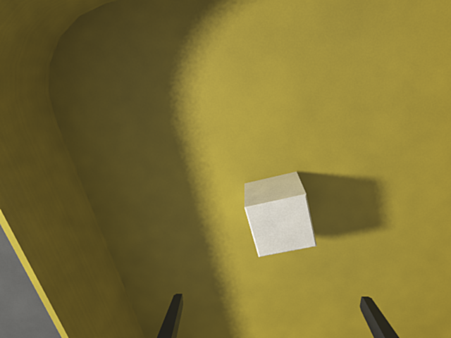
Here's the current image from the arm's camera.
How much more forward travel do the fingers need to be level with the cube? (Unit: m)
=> 0.068m
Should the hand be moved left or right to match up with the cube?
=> Right
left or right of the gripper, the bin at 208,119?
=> Left
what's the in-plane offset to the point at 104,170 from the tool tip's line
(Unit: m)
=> Left: 0.104m and up: 0.009m
